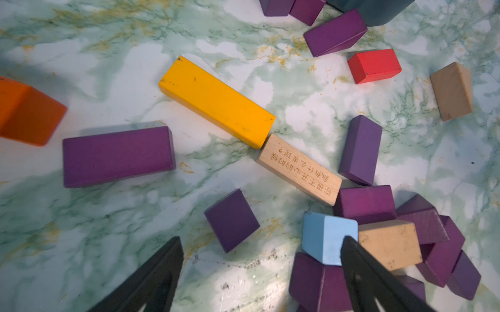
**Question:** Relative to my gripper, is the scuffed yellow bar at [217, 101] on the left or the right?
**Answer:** Left.

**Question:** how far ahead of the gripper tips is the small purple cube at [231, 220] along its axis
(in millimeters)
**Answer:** About 27 millimetres.

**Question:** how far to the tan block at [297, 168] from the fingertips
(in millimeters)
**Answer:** About 70 millimetres.

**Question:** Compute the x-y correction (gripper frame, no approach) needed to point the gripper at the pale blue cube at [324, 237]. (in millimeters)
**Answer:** 47 millimetres to the right, 23 millimetres down.

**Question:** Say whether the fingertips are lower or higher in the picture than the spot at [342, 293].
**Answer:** Higher.

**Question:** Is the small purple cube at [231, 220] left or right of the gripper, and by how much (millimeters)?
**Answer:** 20 millimetres to the left.

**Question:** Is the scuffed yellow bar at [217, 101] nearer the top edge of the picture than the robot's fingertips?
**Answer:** Yes.

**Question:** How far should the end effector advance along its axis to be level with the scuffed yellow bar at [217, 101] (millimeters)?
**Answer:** About 78 millimetres.

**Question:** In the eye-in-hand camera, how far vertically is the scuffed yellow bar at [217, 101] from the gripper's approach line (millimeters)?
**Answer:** 55 millimetres up.

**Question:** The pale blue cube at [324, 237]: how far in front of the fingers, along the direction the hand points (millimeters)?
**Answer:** About 21 millimetres.

